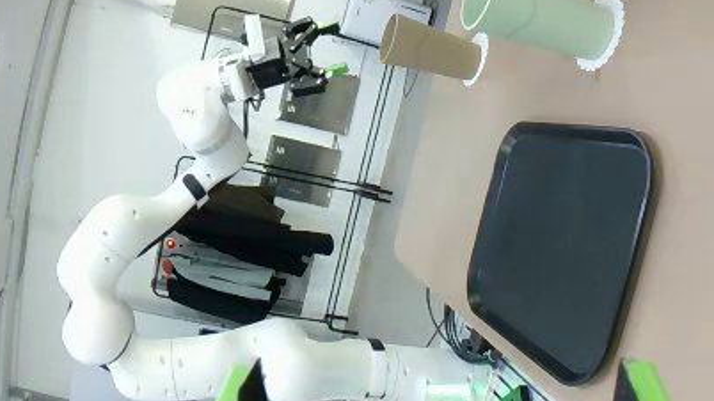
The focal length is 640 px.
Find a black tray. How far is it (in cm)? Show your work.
Location: (555, 258)
Edge pixels: (530, 356), (588, 127)
Apparent size = sqrt((588 - 530)**2 + (356 - 127)**2) = 236 px
Real size ~ 26.5 cm
Distance from the camera = focal length * real size / apparent size = 640 * 26.5 / 236 = 71.9 cm
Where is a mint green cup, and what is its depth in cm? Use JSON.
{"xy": [512, 4], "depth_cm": 64.2}
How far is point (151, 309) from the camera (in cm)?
430.3
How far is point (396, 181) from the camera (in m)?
4.499
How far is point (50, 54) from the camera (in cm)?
388.9
